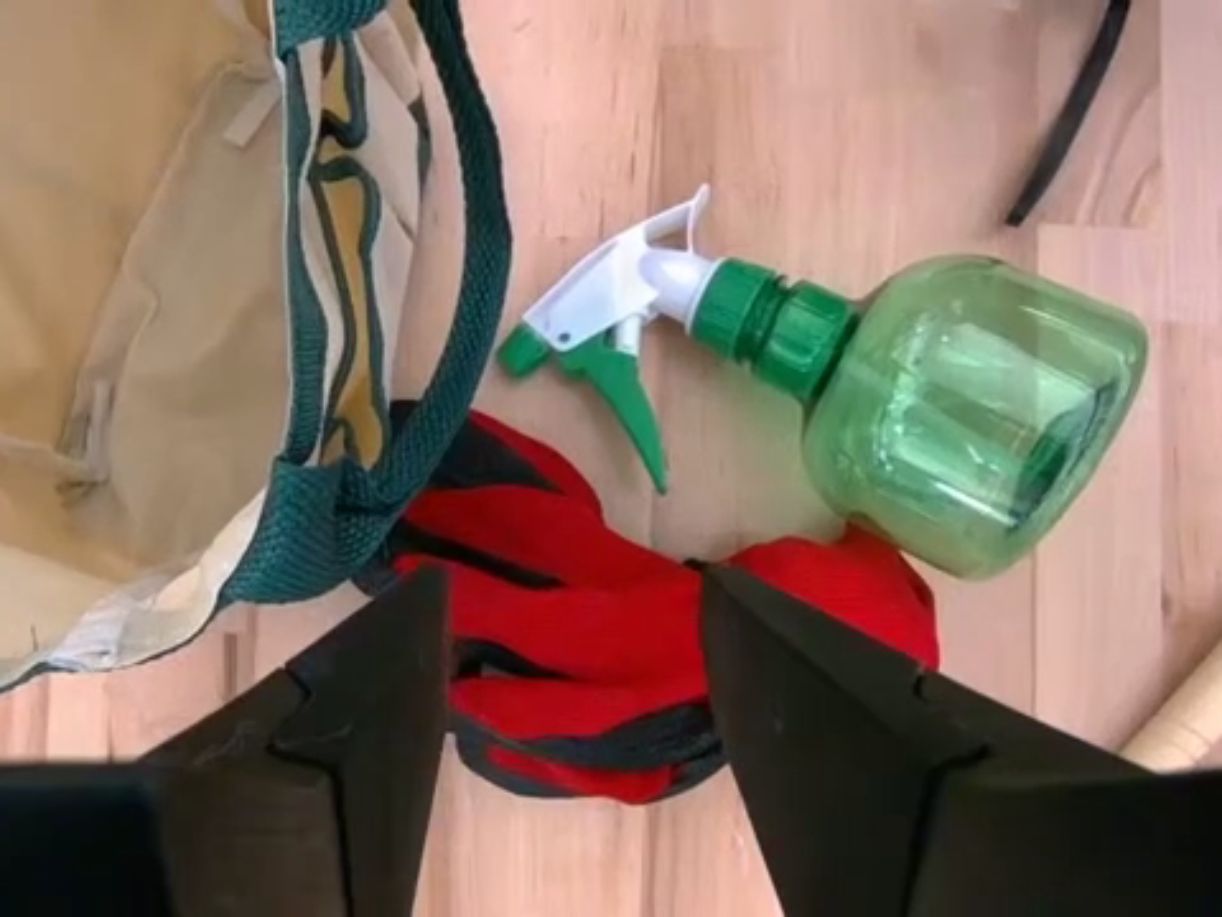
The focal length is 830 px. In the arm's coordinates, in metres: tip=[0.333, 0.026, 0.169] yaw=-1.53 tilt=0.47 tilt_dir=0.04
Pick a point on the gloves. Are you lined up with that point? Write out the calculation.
Gloves: at (576, 638)
Going straight down, the gripper lands at: (544, 587)
Offset right in the picture ≈ 0.008 m
Offset up in the picture ≈ -0.013 m
Picture right, in the arm's axes = (cos(yaw), sin(yaw)) = (cos(-1.53), sin(-1.53)) = (0.041, -0.999)
Picture up, in the arm's axes = (-sin(yaw), cos(yaw)) = (0.999, 0.041)
Move = offset right × picture right + offset up × picture up = 0.008 × (0.041, -0.999) + (-0.013) × (0.999, 0.041) = (-0.013, -0.009) m
Target = tip + move = (0.333, 0.026) + (-0.013, -0.009) = (0.320, 0.017) m
Length of the move = √((-0.013)² + (-0.009)²) = 0.016 m
Lined up (within 0.02 m)? 0.016 < 0.02, so yes
